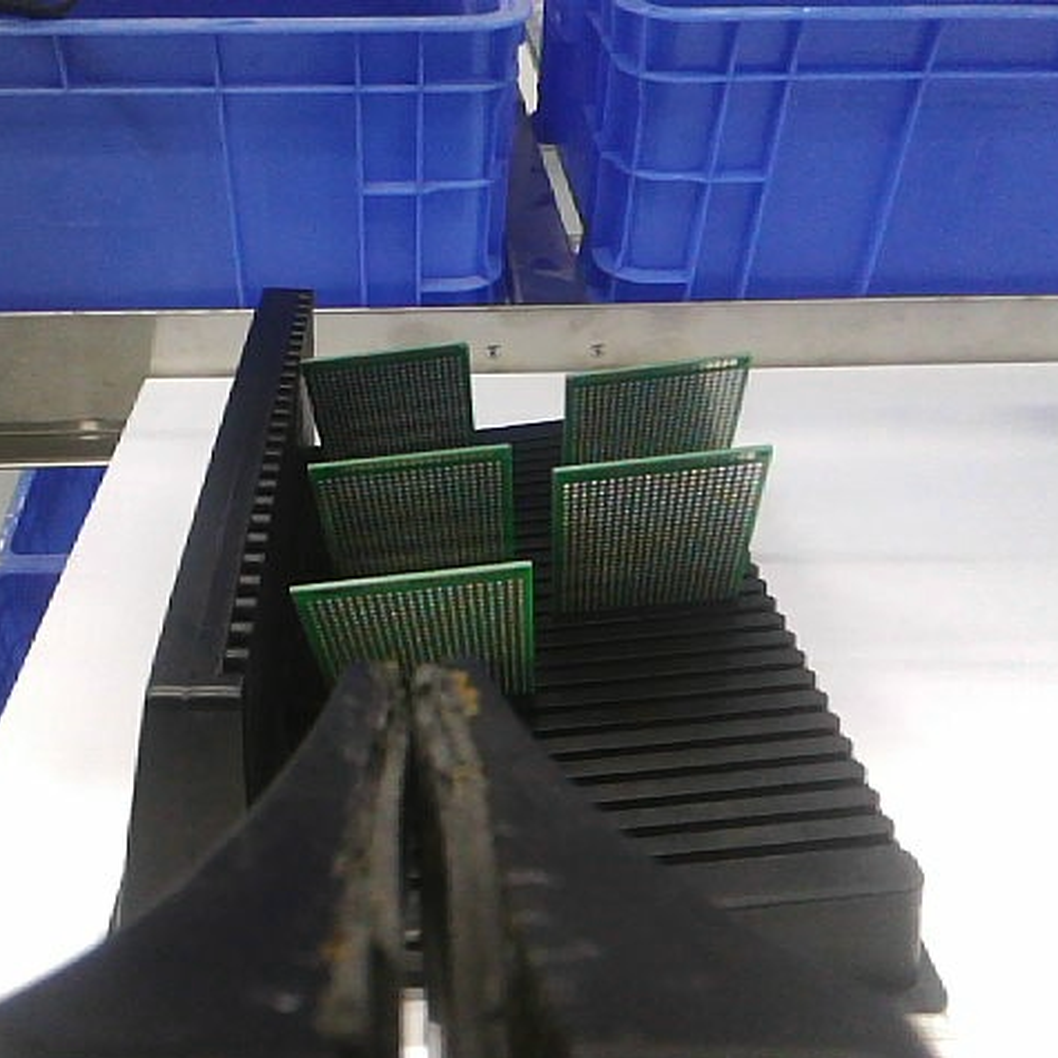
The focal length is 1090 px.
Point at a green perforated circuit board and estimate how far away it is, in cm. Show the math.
Location: (651, 533)
Endpoints: (553, 540), (753, 521)
Size in pixels = sqrt((753 - 553)**2 + (540 - 521)**2) = 201 px
Real size ~ 6.0 cm
Distance from the camera = focal length * real size / size in pixels = 1090 * 6.0 / 201 = 32.5 cm
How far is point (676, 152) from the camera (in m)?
0.538
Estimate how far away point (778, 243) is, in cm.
57.1
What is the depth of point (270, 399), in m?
0.339
